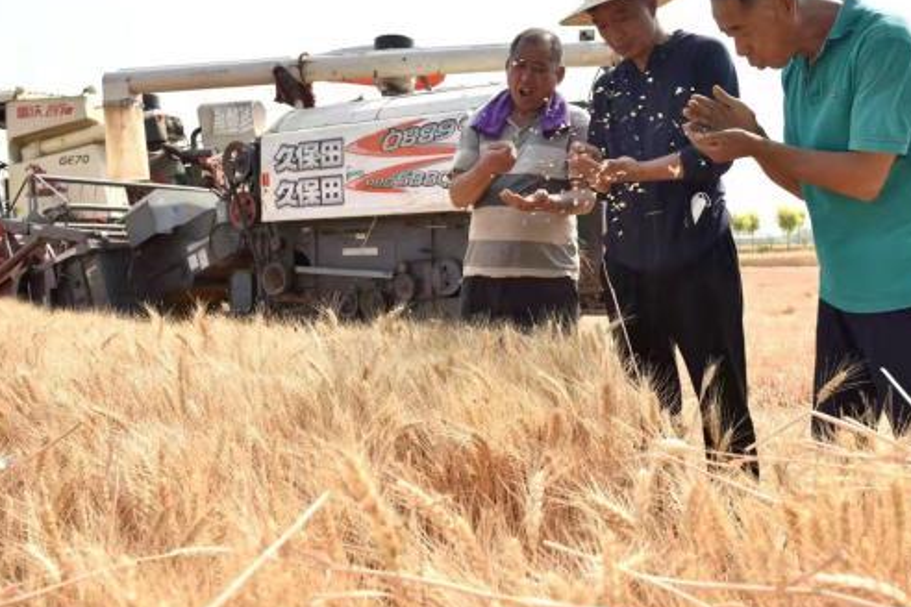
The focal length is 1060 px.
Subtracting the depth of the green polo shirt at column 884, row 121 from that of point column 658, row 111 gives 67 cm.
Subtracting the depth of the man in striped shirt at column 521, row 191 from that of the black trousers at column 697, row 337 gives -57 cm.
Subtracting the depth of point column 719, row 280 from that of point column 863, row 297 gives -41 cm.
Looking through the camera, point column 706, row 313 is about 268 cm away.
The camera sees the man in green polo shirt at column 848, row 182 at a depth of 213 cm.
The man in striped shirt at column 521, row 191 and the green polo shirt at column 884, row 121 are 139 cm apart.
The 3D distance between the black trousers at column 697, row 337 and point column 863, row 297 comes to 52 cm.
